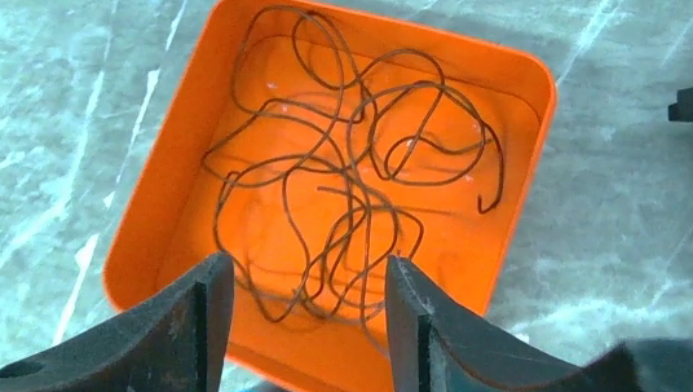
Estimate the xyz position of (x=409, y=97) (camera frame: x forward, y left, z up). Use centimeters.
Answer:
(32.6, -3.6, 5.7)

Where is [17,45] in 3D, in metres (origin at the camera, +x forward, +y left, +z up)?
(0.393, 0.236, 0.107)

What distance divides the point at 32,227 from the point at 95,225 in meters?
0.05

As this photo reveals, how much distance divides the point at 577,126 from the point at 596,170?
0.03 metres

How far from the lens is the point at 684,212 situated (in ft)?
0.95

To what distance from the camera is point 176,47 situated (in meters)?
0.37

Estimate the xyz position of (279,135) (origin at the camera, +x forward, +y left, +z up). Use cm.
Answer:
(33.6, 4.0, 3.6)

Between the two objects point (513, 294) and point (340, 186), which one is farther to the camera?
point (340, 186)

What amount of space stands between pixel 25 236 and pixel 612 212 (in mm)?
355

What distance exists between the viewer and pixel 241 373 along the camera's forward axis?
0.31 m

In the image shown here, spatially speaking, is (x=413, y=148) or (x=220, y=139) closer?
(x=413, y=148)

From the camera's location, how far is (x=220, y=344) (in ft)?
0.43

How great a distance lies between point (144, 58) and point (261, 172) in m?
0.12

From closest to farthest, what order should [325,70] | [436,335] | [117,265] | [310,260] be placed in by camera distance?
[436,335]
[117,265]
[310,260]
[325,70]

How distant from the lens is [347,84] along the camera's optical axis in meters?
0.33

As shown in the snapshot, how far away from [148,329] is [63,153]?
0.32 metres

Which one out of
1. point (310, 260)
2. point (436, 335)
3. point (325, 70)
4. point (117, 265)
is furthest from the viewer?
point (325, 70)

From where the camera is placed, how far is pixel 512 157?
1.011 feet

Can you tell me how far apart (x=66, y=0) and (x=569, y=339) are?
39.3cm

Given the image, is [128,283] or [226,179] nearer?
[128,283]

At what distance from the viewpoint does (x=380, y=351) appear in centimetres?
30.0

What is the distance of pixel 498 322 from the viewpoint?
0.969 feet

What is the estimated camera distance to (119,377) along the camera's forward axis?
71 mm
